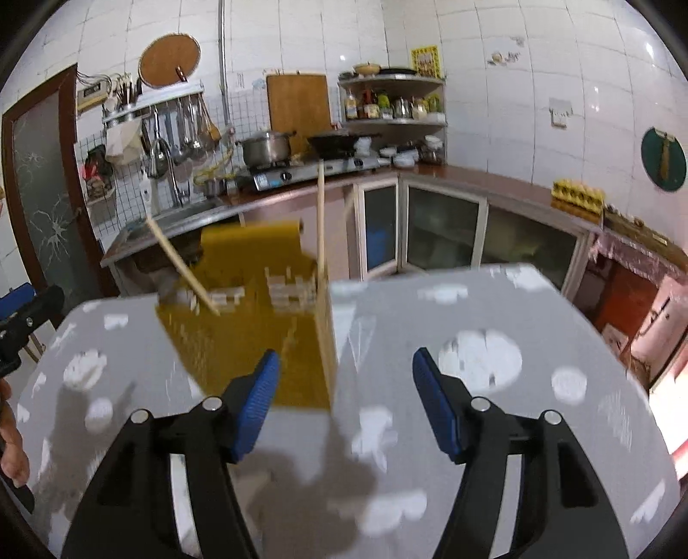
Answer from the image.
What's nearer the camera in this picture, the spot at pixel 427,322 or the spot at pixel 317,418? The spot at pixel 317,418
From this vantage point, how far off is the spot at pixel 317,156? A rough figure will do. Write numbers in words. One hundred forty centimetres
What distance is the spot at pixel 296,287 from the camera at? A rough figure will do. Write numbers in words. Twenty-six centimetres
